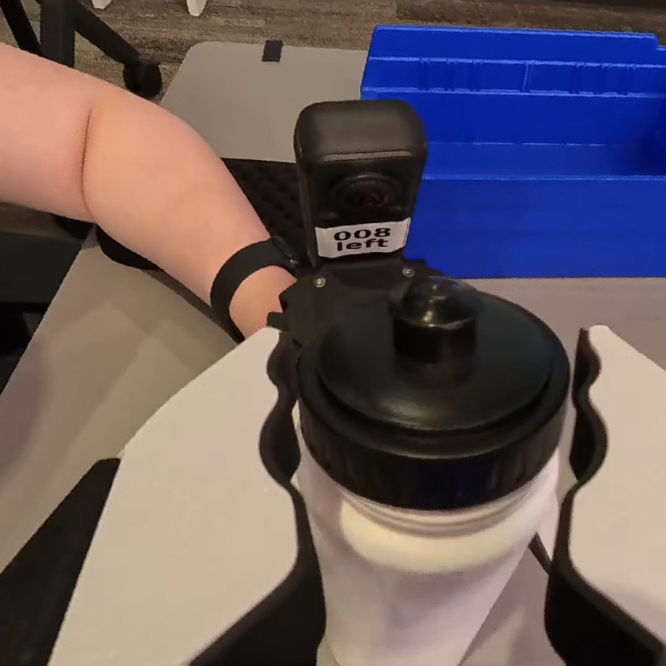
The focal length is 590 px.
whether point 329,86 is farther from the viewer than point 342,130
yes
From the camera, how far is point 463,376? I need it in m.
approx. 0.126m
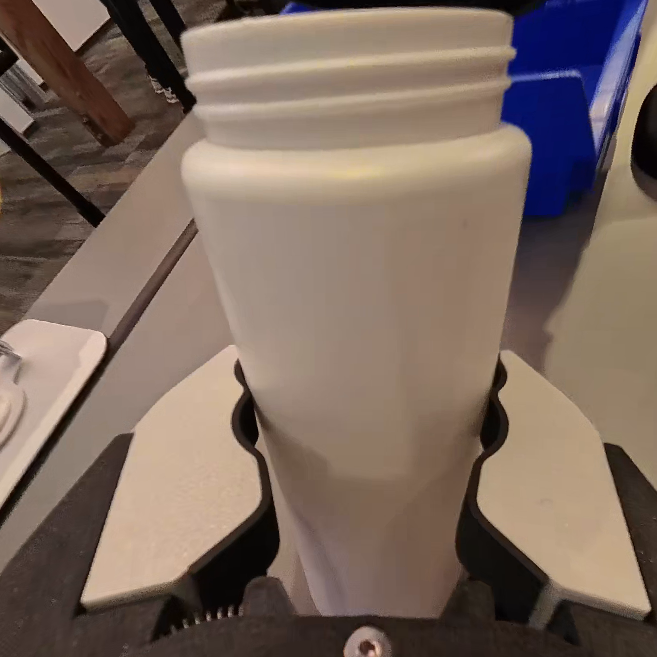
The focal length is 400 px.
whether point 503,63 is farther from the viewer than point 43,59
no
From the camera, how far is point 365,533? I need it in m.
approx. 0.102m
